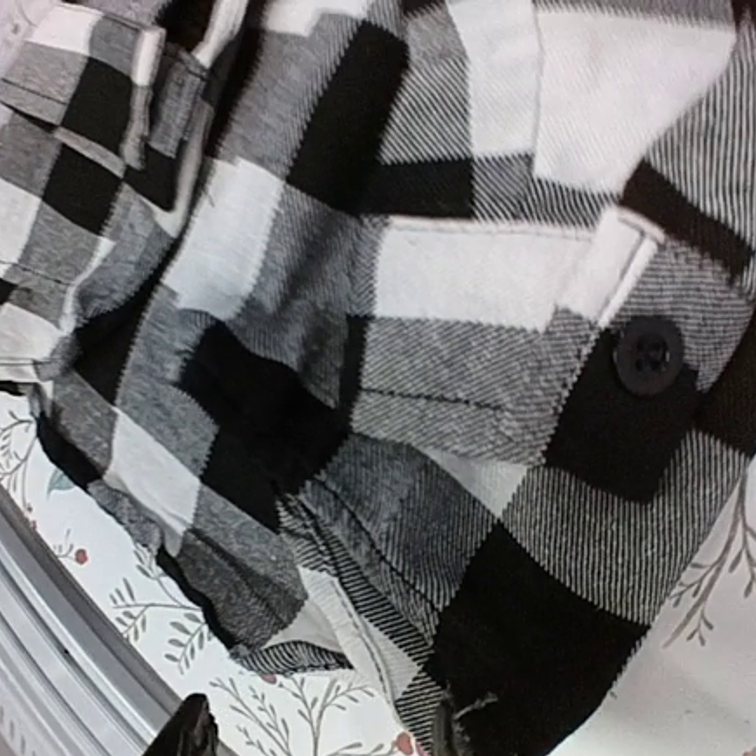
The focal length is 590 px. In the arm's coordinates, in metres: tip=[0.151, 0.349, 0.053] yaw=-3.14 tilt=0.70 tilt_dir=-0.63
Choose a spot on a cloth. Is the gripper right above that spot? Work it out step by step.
Cloth: at (313, 317)
Going straight down, the gripper lands at: (382, 668)
Gap right in the picture ~ -0.019 m
Gap up in the picture ~ 0.071 m
Picture right, in the arm's axes = (cos(yaw), sin(yaw)) = (cos(-3.14), sin(-3.14)) = (-1.000, -0.002)
Picture up, in the arm's axes = (-sin(yaw), cos(yaw)) = (0.002, -1.000)
Move = gap right * picture right + gap up * picture up = -0.019 * (-1.000, -0.002) + 0.071 * (0.002, -1.000) = (0.019, -0.071) m
New position = tip + move = (0.151, 0.349) + (0.019, -0.071) = (0.170, 0.278) m
Length of the move = sqrt(0.019**2 + (-0.071)**2) = 0.073 m
Lined up (within 0.02 m)? 0.073 >= 0.02, so no
